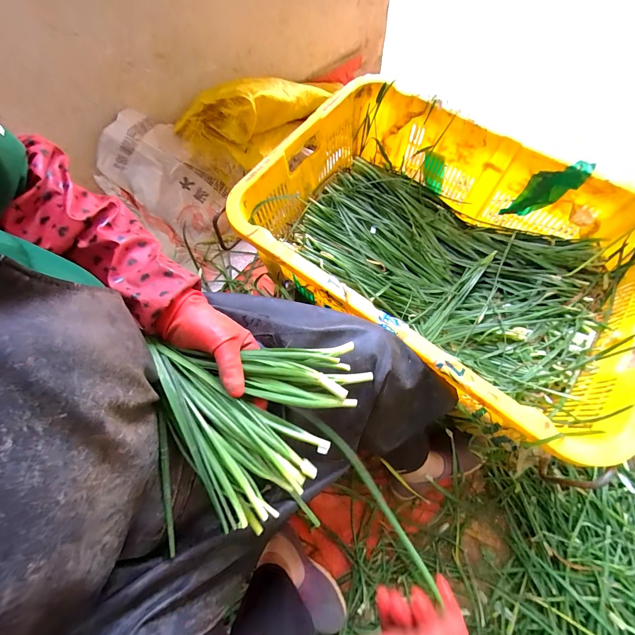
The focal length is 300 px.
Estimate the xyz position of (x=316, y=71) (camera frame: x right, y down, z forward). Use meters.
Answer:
(-0.005, -0.751, 0.929)

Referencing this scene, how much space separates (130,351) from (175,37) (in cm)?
74.7

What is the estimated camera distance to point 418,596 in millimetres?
262

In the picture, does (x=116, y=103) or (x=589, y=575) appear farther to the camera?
(x=116, y=103)

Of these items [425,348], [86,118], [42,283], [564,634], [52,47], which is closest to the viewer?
[42,283]

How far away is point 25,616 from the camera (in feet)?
0.569

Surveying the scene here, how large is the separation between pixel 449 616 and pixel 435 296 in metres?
0.513

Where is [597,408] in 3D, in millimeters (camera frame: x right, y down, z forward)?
(400, 131, 435)

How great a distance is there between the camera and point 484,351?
57.6 cm

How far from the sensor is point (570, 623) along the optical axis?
529mm

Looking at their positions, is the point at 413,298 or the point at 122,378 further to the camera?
the point at 413,298

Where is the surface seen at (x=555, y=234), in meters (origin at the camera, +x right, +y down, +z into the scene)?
(0.492, -0.173, 0.631)

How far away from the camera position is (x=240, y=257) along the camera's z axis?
87.3cm

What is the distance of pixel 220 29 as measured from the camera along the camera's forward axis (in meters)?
0.695

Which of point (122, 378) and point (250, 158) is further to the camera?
point (250, 158)

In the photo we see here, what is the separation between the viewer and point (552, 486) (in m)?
0.638

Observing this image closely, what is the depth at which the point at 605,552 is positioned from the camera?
55.7cm

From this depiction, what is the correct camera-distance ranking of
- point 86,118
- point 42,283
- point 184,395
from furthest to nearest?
point 86,118, point 184,395, point 42,283

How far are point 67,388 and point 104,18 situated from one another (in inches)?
30.01

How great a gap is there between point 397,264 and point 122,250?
525 mm

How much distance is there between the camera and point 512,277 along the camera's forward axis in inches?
24.53

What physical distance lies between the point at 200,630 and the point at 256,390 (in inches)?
10.34

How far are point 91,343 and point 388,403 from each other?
338 mm
